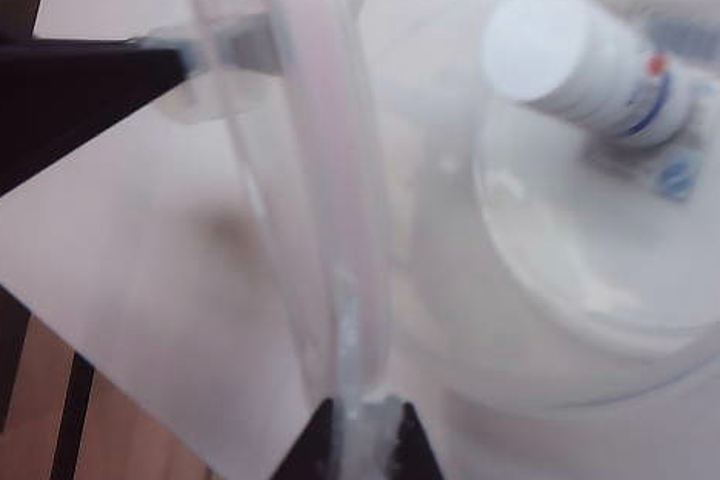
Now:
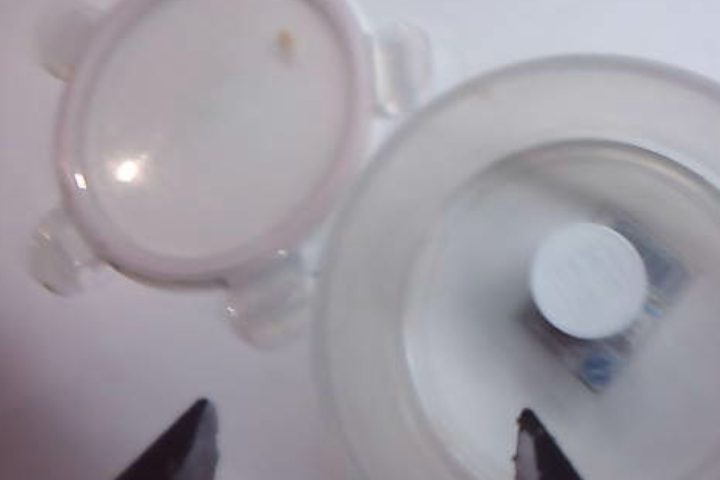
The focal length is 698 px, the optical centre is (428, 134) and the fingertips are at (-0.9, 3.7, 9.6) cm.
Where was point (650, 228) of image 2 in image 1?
[687, 7]
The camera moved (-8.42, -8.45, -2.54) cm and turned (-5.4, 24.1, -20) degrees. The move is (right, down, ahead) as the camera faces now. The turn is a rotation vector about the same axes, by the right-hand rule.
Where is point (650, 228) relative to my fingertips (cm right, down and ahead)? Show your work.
In image 1: (687, 7)
Lens distortion: small
Corrected for the turn = (687, 7) rotated by (5.4, -24.1, 20) degrees = (426, -8)
Disparity in y = -8 − 228 = -236 px
Pixels from centre = -8 − 134 = -142 px
Depth = (focal length × move down − pixels from centre × move ahead) ÷ disparity = (698 × (-8.45) − (-142) × (-2.54)) ÷ (-236) = (-5898.1 − 360.68) ÷ (-236) = -6258.78 ÷ (-236) = 26.5 cm
Right of the camera = (x − centre x) × depth ÷ focal length = (650 − 428) × 26.5 ÷ 698 = 8.4 cm
Down from the camera = (y − centre y) × depth ÷ focal length = (228 − 134) × 26.5 ÷ 698 = 3.6 cm
From the fingertips = (right, down, depth) − fingertips = (8.4, 3.6, 26.5) − (-0.9, 3.7, 9.6) = (9.3, -0.1, 16.9) cm
Between the fingers? no
